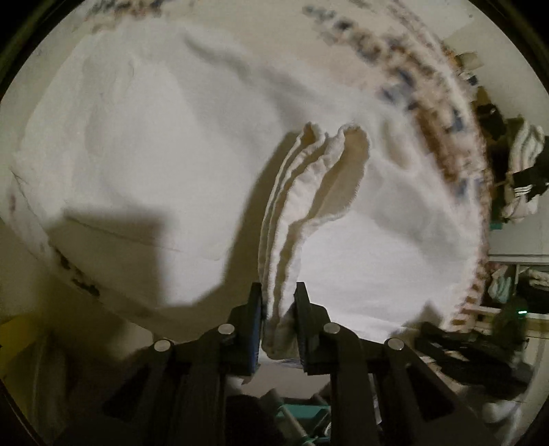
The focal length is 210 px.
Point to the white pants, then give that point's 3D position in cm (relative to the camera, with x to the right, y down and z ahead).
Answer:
(302,192), at (1.5, -2.3, 11.6)

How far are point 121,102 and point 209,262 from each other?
134mm

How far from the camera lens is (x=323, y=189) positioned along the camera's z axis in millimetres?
123

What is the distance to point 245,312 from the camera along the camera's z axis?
86 millimetres

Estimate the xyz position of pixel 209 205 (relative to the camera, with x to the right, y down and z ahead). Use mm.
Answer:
(-41, -17, 124)

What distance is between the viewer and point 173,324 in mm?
120

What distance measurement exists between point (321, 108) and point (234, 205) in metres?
0.10

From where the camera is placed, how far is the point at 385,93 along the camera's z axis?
162 mm

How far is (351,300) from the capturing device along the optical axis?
0.16 metres

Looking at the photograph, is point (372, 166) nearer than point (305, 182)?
No

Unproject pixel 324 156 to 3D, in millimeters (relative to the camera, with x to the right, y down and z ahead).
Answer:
(31, -49, 125)

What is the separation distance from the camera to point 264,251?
4.47 inches

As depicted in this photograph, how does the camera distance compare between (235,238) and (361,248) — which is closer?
(235,238)

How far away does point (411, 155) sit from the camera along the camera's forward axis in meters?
0.17

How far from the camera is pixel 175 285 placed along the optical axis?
0.391ft

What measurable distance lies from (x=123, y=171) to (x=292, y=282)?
12.3cm

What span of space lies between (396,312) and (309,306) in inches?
5.77

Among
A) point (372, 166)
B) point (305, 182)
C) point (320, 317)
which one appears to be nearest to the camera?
point (320, 317)
